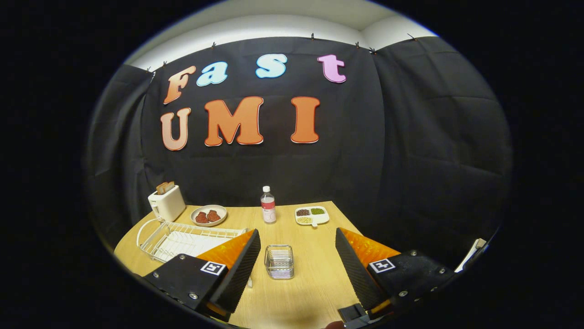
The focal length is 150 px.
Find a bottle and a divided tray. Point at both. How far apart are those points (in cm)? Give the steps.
Bottle: at (268, 205), depth: about 58.4 cm
Divided tray: at (311, 215), depth: about 64.7 cm
Gap in the image plane: about 19.9 cm
Depth gap = 64.7 - 58.4 = 6.3 cm
Straight-line distance = sqrt(gap in the image plane^2 + depth gap^2) = sqrt(19.9^2 + 6.3^2) = 20.9 cm
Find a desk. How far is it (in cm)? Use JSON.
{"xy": [315, 279], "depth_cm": 29.9}
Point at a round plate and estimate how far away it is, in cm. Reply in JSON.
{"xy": [209, 215], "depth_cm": 61.4}
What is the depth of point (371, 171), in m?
0.83
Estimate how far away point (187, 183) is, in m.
0.78
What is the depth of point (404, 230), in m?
0.68
